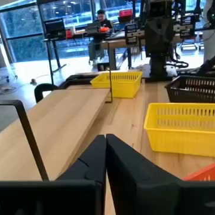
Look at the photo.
### Please tell me the depth of the bare wooden shelf board seen at column 73, row 120 as seen from the camera. (Unit: centimeters)
43.9cm

### Could you estimate how far the point at column 33, row 109 is from the camera, in centimeters?
51.7cm

### Check: the point at column 172, row 23 nearer than 100cm to camera?
yes

### Can you tell me which is farther away, the point at column 18, row 122 or the point at column 12, row 16?
the point at column 12, row 16

